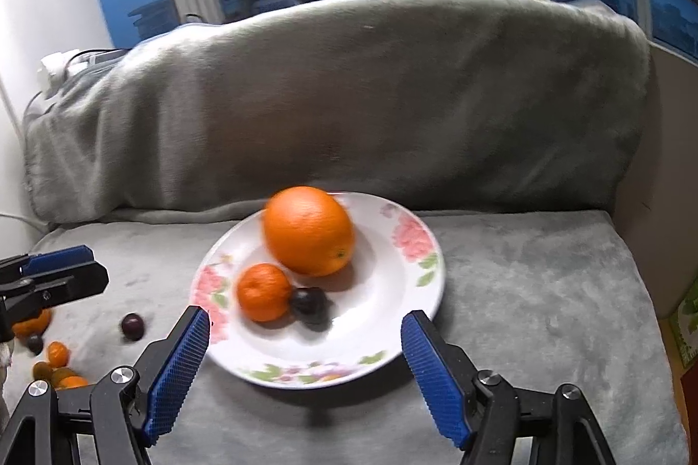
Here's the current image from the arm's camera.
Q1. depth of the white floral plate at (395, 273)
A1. I'd say 21.3 centimetres.

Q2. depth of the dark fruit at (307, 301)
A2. I'd say 19.7 centimetres.

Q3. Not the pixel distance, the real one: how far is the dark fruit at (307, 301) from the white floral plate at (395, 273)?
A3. Best guess: 6.6 centimetres.

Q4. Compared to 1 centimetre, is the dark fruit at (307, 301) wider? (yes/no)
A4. yes

